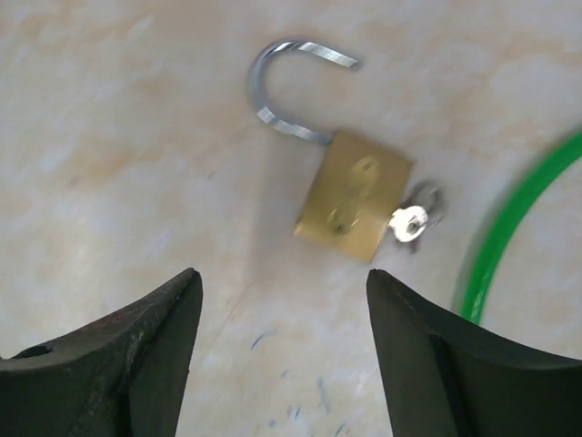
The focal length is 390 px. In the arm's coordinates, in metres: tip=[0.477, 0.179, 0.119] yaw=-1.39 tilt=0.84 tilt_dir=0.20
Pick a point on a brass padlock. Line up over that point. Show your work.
Brass padlock: pixel (352, 208)
Spot straight below the gripper: (292, 249)
Offset right in the picture ≈ 0.034 m
Offset up in the picture ≈ 0.025 m
Picture right, in the arm's axes = (cos(yaw), sin(yaw)) = (cos(-1.39), sin(-1.39)) = (0.180, -0.984)
Picture up, in the arm's axes = (-sin(yaw), cos(yaw)) = (0.984, 0.180)
Move = offset right · picture right + offset up · picture up = 0.034 · (0.180, -0.984) + 0.025 · (0.984, 0.180) = (0.031, -0.029) m
Goal = tip + move = (0.477, 0.179) + (0.031, -0.029) = (0.508, 0.150) m
Length of the move = √(0.031² + (-0.029)²) = 0.042 m
Already lined up (within 0.02 m)? 0.042 ≥ 0.02, so no
